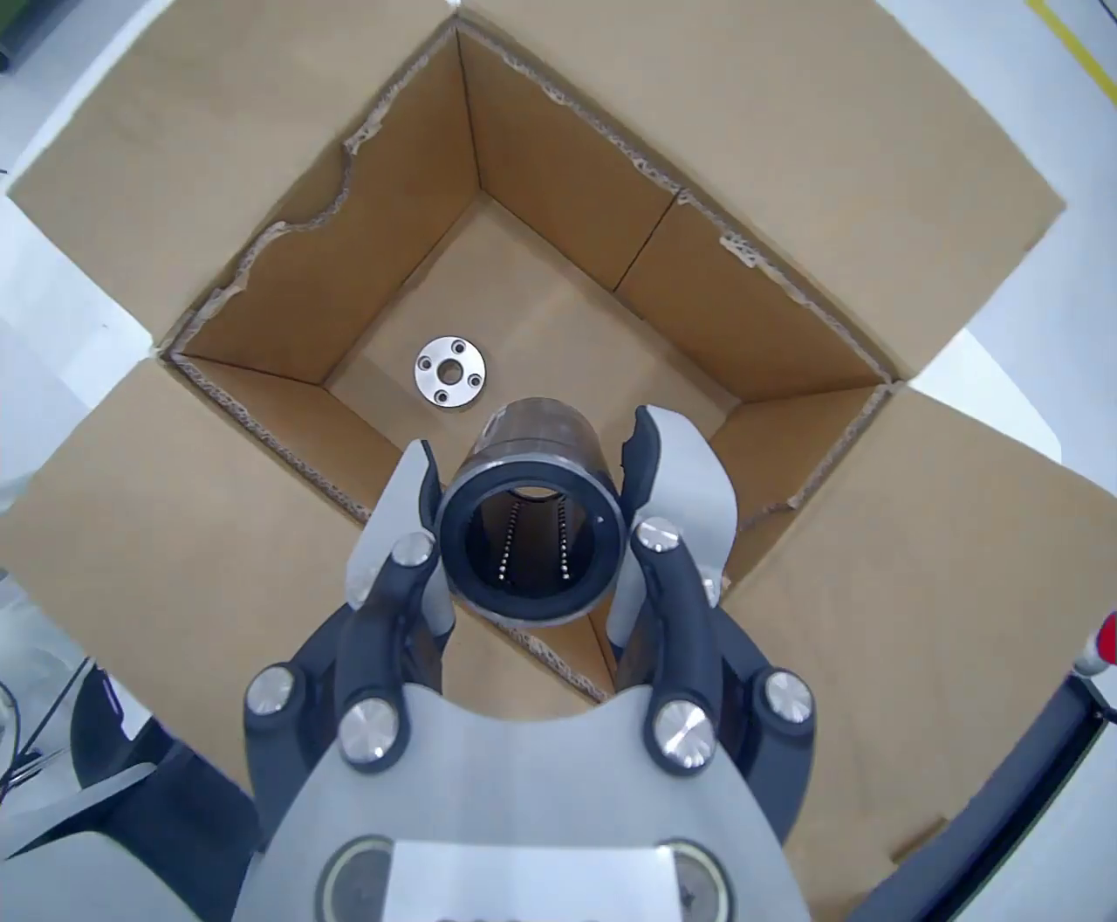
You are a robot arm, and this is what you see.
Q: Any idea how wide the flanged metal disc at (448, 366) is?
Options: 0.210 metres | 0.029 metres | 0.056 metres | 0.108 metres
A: 0.056 metres
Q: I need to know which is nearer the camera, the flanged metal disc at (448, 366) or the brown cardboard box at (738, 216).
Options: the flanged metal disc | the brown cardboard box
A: the brown cardboard box
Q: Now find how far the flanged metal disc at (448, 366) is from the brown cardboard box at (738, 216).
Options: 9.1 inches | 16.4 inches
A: 9.1 inches
